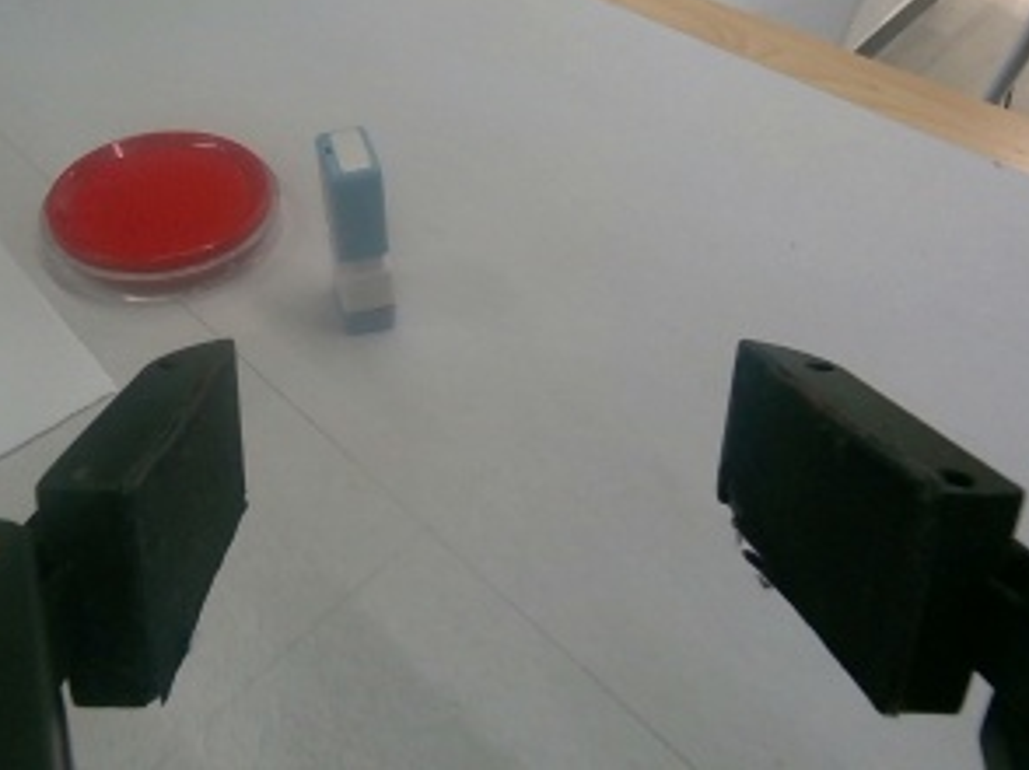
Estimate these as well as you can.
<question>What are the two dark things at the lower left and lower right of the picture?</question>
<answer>The gripper's fingers</answer>
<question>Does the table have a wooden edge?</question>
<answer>Yes, a strip of light wood runs along its edge.</answer>
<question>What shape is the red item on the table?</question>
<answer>It is round and flat, like a disc.</answer>
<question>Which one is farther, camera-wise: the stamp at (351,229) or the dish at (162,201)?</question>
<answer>the dish</answer>
